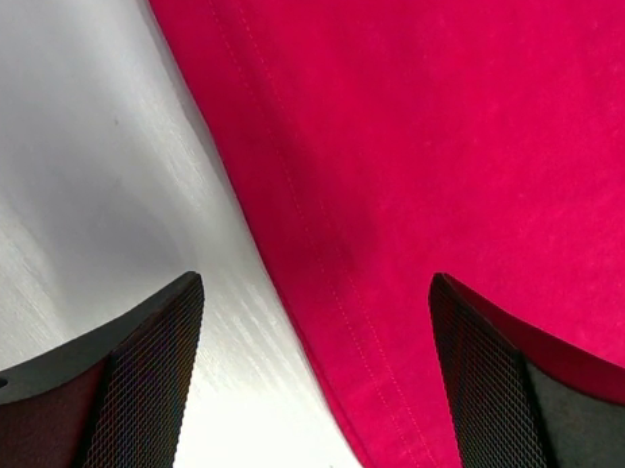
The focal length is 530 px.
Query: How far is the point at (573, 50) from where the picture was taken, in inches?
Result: About 6.8 inches
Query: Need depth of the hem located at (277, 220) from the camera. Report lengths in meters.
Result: About 0.160 meters
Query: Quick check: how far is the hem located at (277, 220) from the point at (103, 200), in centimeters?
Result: About 4.9 centimeters
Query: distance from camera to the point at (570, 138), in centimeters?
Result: About 18.3 centimeters
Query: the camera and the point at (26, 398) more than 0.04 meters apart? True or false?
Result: True
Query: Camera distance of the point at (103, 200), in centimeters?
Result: About 14.6 centimeters
